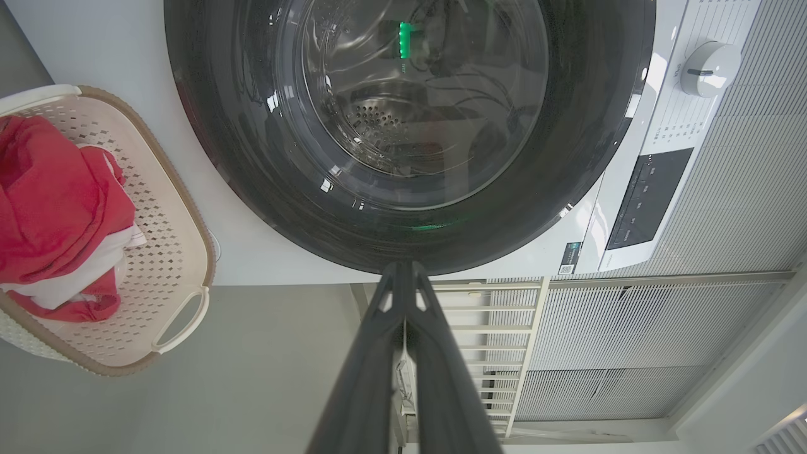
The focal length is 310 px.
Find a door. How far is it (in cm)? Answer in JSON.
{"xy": [251, 188], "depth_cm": 39.3}
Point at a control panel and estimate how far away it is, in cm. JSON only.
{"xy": [649, 195], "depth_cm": 42.6}
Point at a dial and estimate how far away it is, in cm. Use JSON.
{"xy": [709, 66], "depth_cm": 31.5}
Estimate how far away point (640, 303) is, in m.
1.680
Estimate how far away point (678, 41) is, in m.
0.314
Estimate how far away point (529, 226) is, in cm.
39.4
